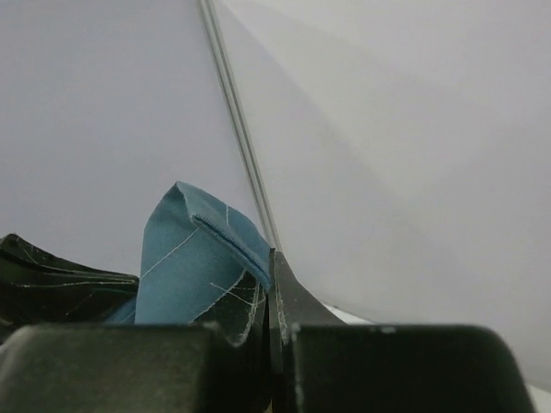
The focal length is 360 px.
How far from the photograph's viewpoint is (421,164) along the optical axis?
68.8cm

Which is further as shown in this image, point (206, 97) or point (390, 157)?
point (206, 97)

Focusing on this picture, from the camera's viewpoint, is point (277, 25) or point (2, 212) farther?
point (277, 25)

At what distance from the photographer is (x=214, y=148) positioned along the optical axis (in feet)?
3.130

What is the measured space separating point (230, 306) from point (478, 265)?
2.388ft

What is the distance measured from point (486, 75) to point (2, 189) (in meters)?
0.845

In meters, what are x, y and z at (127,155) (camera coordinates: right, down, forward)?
(-0.330, -0.113, 0.799)

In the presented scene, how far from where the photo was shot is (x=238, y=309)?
3.42 inches

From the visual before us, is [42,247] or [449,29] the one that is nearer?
[449,29]

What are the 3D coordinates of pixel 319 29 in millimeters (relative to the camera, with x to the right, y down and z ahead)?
(86, -350, 713)

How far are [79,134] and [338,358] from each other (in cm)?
82.1

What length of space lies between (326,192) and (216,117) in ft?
1.141

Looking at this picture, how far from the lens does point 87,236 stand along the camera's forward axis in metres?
0.760

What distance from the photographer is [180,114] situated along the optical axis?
87.6 centimetres

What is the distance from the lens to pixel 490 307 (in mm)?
709

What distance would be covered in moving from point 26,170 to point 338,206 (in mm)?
663

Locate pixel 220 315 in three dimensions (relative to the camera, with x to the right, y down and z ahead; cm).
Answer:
(-1.3, 2.5, 8.3)

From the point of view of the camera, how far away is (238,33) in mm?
865

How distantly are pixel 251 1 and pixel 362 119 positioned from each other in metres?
0.369

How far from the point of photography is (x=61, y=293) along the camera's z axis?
0.310m

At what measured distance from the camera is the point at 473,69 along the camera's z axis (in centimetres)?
55.9

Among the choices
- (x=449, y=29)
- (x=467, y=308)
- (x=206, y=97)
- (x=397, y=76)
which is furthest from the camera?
(x=206, y=97)

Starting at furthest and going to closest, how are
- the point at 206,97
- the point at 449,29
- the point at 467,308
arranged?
the point at 206,97
the point at 467,308
the point at 449,29
